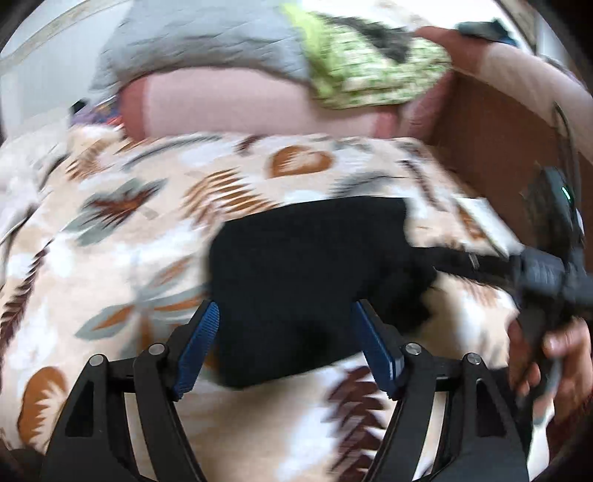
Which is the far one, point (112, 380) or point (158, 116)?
Point (158, 116).
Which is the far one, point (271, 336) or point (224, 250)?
Point (224, 250).
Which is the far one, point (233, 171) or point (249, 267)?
Point (233, 171).
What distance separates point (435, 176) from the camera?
47.4 cm.
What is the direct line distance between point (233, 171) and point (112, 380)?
34.1 cm.
